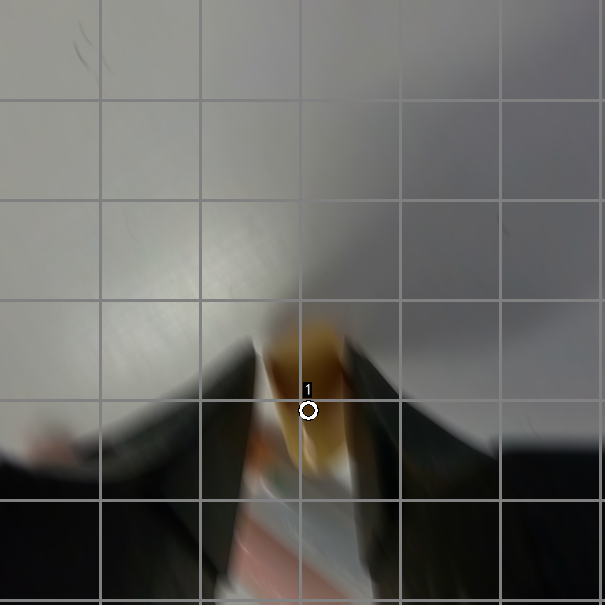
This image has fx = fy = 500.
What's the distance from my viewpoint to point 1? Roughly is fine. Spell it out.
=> six inches
